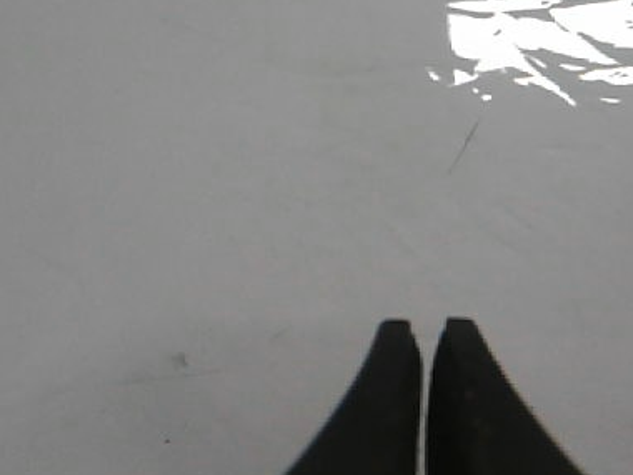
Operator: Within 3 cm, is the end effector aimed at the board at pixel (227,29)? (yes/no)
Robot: no
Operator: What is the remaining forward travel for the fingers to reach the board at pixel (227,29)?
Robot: Looks like 123 mm.
